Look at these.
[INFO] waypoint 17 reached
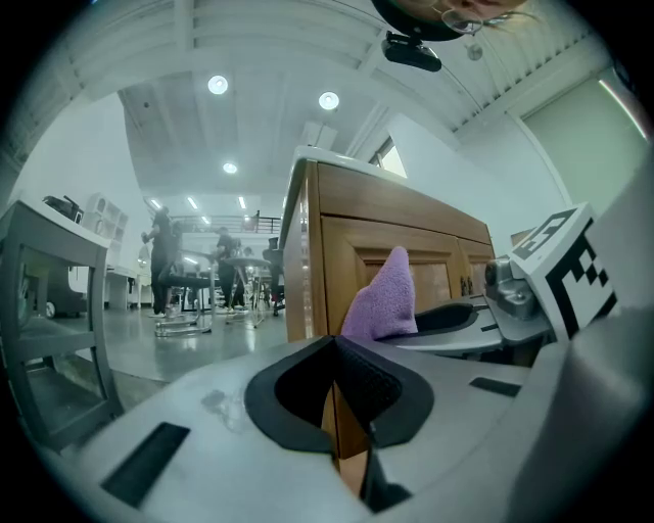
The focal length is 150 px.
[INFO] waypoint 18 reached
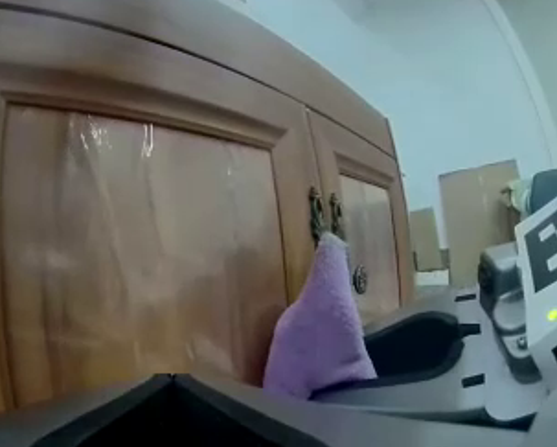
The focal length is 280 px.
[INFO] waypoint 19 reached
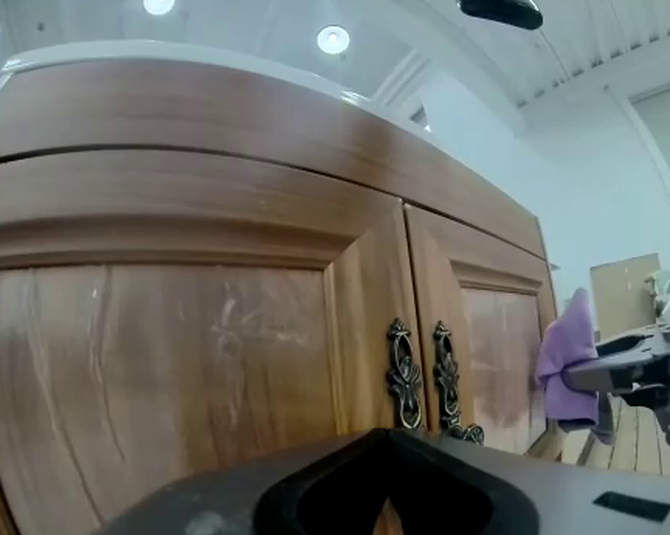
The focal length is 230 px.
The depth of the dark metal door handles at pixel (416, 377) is 0.11 m.
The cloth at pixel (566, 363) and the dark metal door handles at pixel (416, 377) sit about 0.19 m from each other.
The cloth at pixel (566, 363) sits 0.15 m from the camera.
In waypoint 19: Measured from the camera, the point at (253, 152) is 0.11 m away.
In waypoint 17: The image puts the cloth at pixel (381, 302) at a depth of 0.12 m.
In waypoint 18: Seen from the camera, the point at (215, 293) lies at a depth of 0.15 m.
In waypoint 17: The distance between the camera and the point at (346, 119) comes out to 3.53 m.
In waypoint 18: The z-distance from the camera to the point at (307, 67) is 0.28 m.
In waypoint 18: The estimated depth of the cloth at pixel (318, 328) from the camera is 0.16 m.
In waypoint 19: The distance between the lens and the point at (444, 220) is 0.16 m.
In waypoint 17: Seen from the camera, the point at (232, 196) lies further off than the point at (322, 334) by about 5.44 m.
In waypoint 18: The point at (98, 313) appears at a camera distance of 0.09 m.
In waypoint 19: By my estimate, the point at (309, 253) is 0.11 m from the camera.
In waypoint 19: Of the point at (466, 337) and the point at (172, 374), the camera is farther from the point at (466, 337).
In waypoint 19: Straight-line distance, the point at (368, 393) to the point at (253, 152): 0.13 m.
